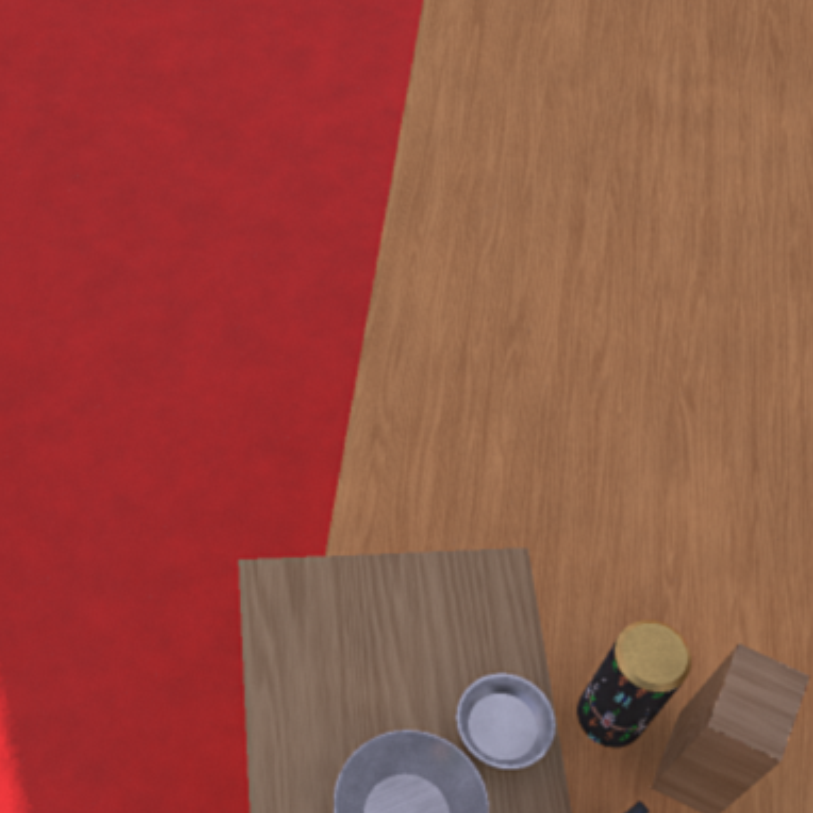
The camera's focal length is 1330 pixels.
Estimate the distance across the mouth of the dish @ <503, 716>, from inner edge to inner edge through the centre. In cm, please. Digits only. 7.1
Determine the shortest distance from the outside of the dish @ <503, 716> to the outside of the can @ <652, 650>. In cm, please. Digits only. 2.2
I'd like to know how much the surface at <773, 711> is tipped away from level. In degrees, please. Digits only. 0
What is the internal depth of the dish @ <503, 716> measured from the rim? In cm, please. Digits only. 1.5
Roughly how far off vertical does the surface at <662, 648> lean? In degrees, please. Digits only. 90
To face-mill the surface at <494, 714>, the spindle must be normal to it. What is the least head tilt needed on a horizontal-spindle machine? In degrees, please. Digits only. 90
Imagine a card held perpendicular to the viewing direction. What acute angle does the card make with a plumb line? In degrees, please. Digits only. 57
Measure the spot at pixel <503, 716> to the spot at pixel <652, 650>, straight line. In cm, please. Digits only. 15.4
